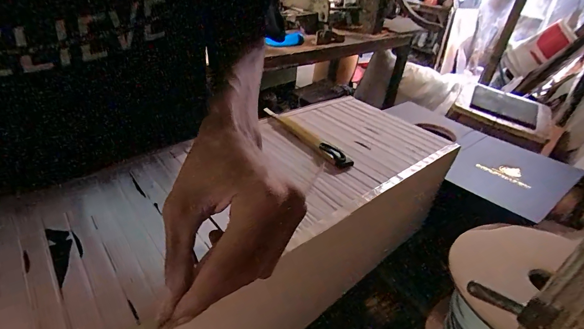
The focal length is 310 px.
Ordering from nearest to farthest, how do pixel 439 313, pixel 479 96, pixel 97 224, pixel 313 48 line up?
pixel 97 224, pixel 439 313, pixel 479 96, pixel 313 48

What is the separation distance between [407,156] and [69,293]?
0.355 m

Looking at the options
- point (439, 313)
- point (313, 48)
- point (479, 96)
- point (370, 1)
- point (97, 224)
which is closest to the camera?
point (97, 224)

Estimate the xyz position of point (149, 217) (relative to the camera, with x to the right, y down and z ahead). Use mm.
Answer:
(-121, 45, 263)

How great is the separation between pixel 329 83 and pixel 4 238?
2.022m

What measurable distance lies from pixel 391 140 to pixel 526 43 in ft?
7.564

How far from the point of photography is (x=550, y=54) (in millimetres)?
1974

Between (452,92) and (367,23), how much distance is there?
75.8cm

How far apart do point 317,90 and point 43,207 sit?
1871 millimetres

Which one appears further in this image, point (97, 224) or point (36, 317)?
point (97, 224)

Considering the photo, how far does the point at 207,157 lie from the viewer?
21.1cm

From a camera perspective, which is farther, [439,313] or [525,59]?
[525,59]

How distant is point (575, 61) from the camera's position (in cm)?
166.1

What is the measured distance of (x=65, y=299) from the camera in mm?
198

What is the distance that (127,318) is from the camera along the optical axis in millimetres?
190

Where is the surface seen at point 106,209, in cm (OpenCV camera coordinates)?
(-16.0, 3.9, 26.8)

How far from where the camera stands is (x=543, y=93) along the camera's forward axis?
2.046 meters

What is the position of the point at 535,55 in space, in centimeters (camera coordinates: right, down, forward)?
(142.9, -63.8, 182.0)

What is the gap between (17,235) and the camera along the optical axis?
23.8 cm

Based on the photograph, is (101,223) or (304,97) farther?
(304,97)

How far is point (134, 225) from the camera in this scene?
0.836 feet

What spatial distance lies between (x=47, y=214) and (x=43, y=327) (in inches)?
4.28

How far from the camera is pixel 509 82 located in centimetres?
199.7
